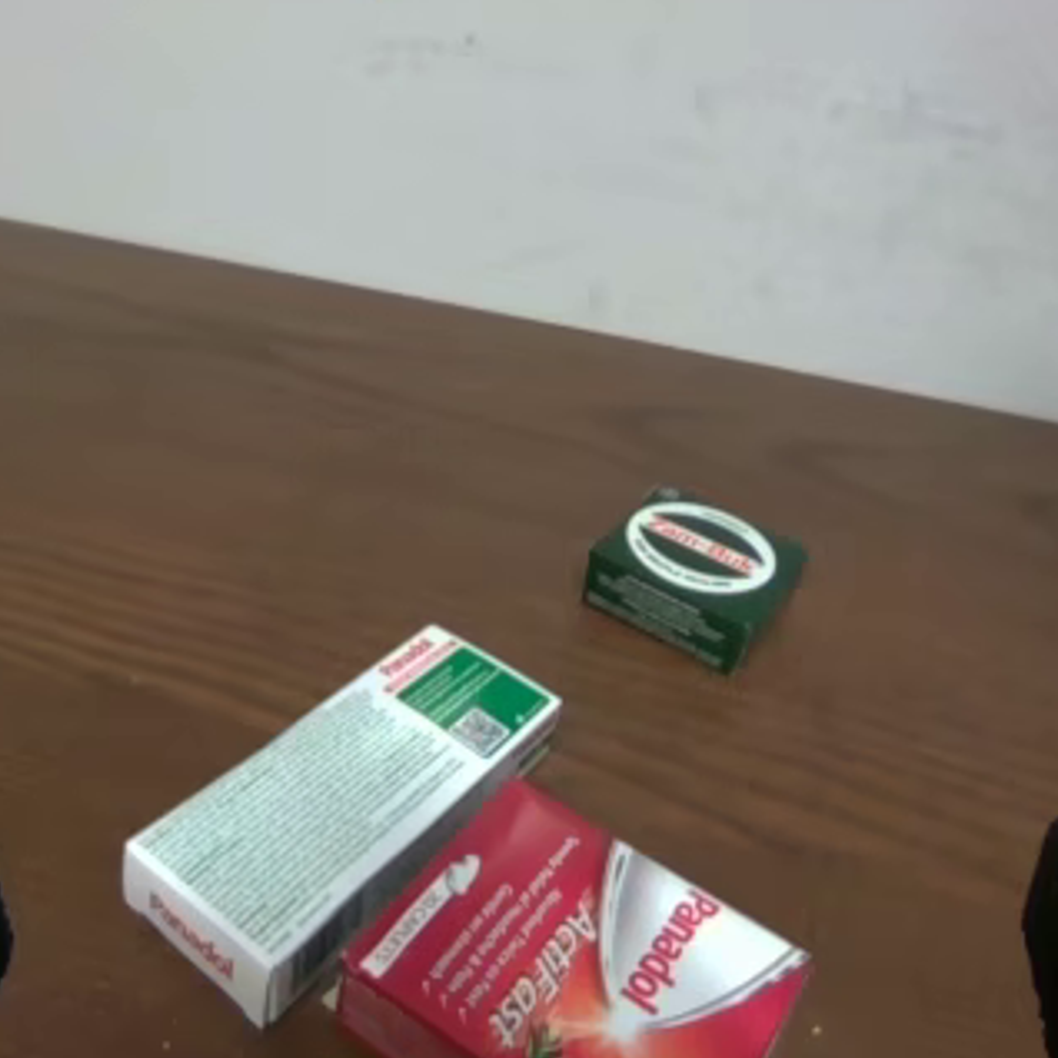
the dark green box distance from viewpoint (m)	0.383
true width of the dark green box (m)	0.065
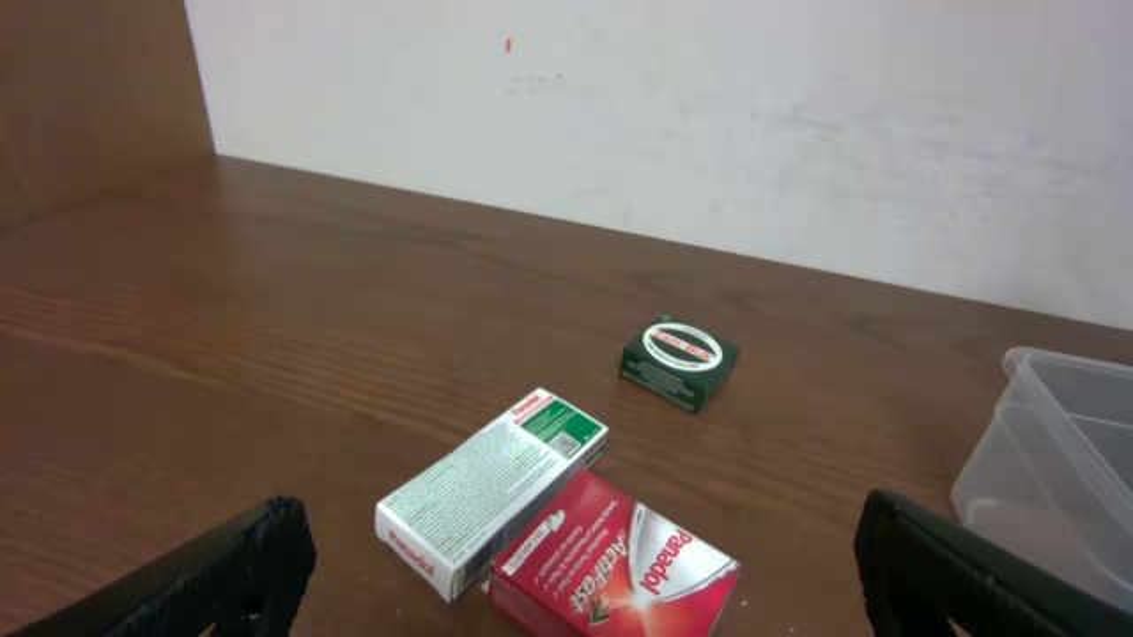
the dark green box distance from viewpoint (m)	0.383
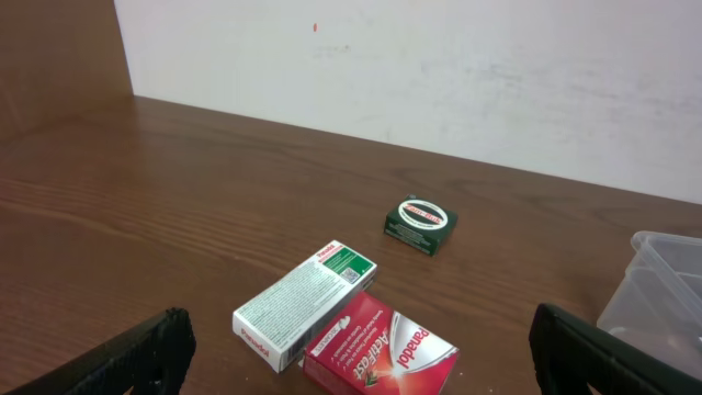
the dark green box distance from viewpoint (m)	0.383
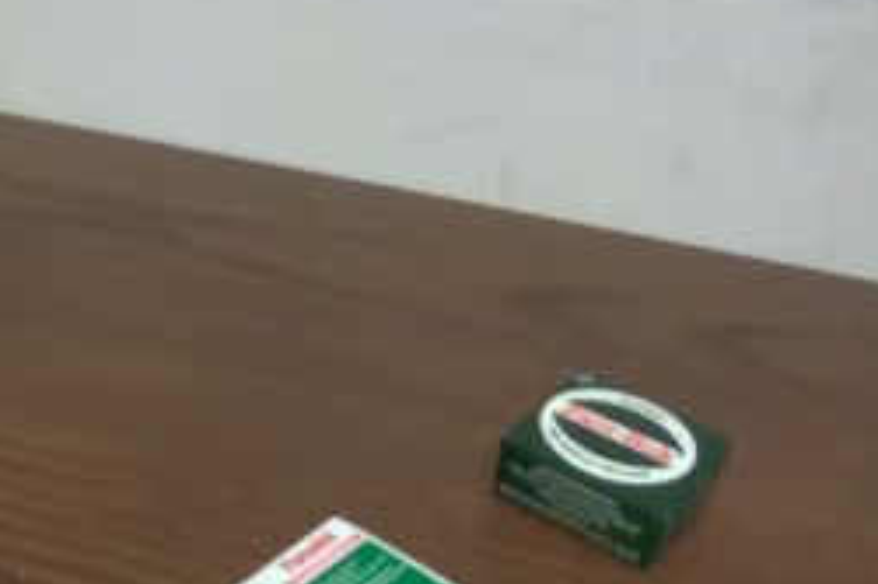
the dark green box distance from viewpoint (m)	0.383
